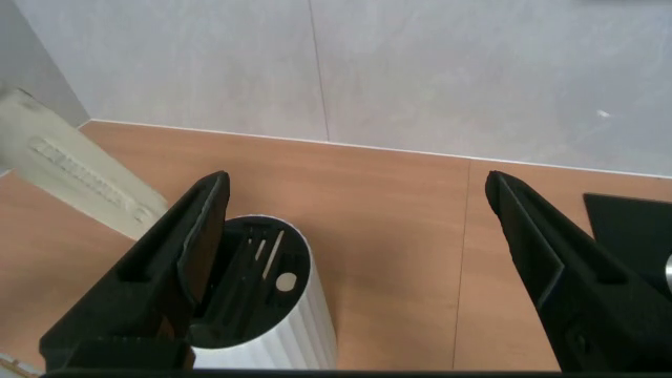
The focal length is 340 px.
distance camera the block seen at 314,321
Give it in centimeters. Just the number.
32.8
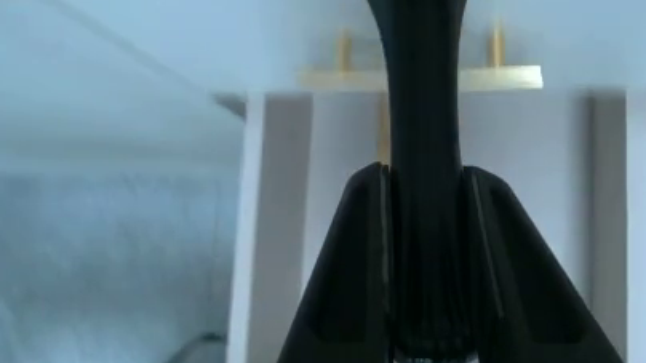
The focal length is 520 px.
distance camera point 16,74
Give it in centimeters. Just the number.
44.2
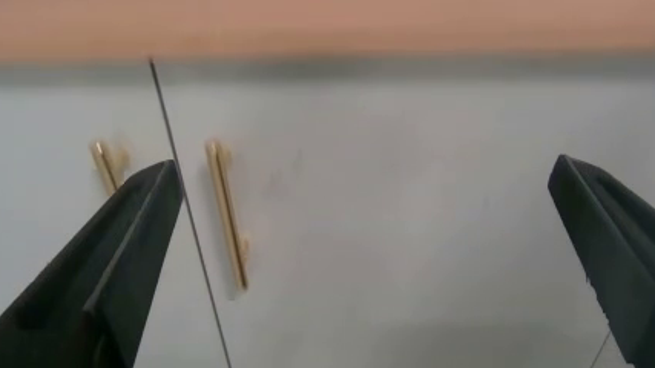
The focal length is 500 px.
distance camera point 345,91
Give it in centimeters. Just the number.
33.9
